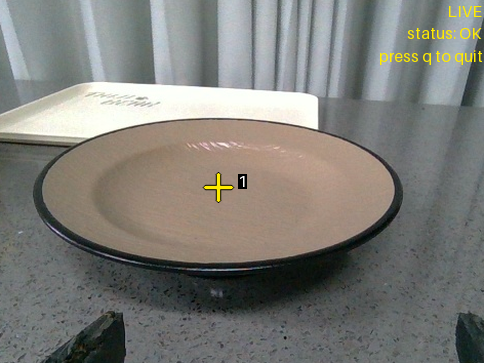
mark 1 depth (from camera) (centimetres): 30.5
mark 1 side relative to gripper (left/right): left
